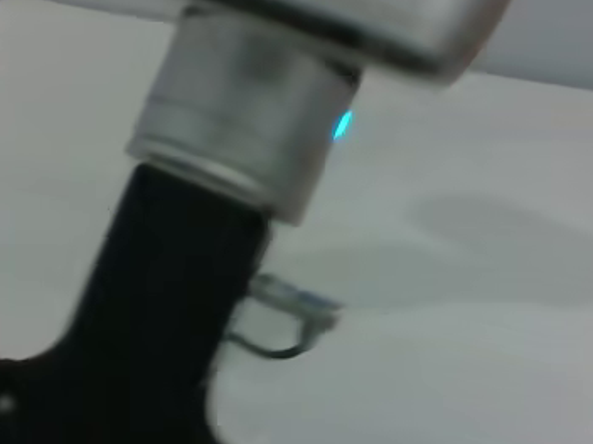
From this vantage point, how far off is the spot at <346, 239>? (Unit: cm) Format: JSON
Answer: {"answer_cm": 59.3}
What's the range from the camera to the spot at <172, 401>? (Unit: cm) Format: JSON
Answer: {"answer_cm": 28.1}
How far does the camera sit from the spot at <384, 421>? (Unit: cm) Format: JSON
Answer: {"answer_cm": 44.8}
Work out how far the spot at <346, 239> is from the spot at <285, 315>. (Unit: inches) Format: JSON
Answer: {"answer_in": 3.8}
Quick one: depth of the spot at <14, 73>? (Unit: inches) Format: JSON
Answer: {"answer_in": 29.7}
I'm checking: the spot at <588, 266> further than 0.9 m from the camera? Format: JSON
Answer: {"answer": false}
